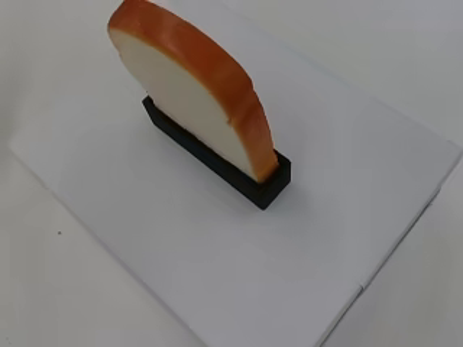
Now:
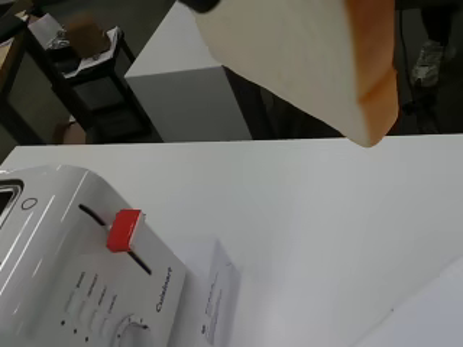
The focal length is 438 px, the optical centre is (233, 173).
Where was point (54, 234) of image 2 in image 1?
out of view
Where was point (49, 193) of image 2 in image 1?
out of view
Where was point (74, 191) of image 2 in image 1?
out of view
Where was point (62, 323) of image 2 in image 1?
out of view
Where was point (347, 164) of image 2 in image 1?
out of view
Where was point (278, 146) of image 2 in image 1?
out of view
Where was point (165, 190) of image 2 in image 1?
out of view
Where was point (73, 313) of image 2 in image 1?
out of view
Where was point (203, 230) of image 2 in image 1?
out of view
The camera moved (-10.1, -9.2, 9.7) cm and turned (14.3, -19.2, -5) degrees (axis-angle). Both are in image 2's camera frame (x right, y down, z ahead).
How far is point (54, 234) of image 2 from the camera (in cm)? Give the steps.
Match in image 1: out of view, so can't triangulate
Depth: about 30.7 cm
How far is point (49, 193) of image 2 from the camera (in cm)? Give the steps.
Match in image 1: out of view, so can't triangulate
Depth: about 33.2 cm
